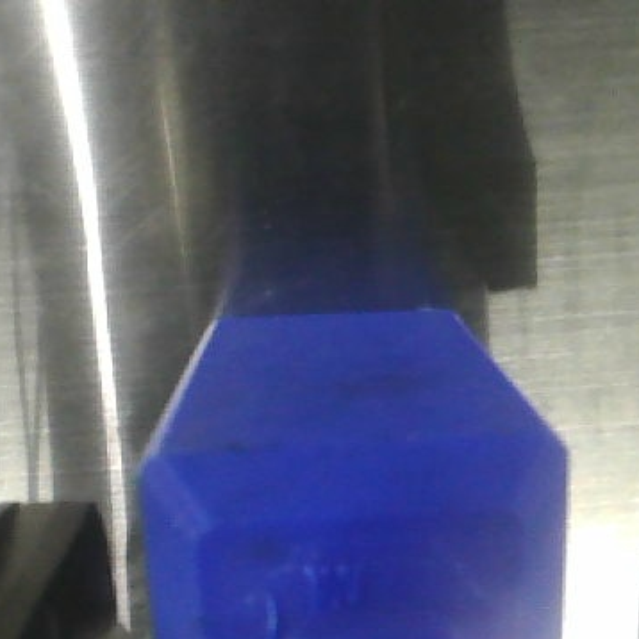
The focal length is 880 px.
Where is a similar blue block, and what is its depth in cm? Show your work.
Pixel: (352, 482)
Edges: (150, 586), (560, 571)
Span in the image = √((560 − 150)² + (586 − 571)²) = 410 px
Real span ≈ 4.3 cm
Depth = focal length × real span / span in the image = 880 × 4.3 / 410 = 9.2 cm
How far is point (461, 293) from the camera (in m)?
0.15
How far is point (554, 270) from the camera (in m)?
0.15
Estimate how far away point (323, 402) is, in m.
0.10
